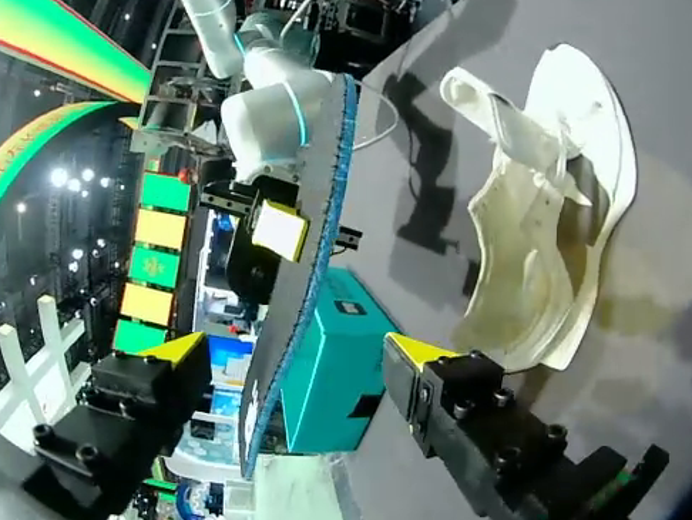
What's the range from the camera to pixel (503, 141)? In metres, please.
About 0.14m.
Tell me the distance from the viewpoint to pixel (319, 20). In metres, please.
About 2.04m.
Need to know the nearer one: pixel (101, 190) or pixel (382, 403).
Pixel (382, 403).
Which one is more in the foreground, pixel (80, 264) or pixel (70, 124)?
Pixel (70, 124).
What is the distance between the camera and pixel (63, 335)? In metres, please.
About 3.77m.
